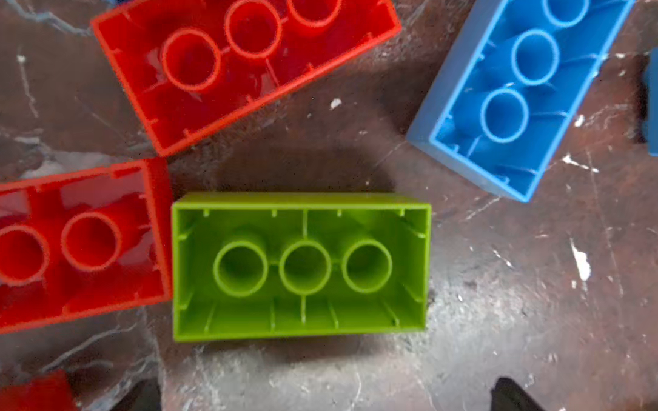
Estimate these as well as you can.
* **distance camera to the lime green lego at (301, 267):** 11 cm
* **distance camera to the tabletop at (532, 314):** 14 cm
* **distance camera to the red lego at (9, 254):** 10 cm
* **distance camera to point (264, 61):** 10 cm
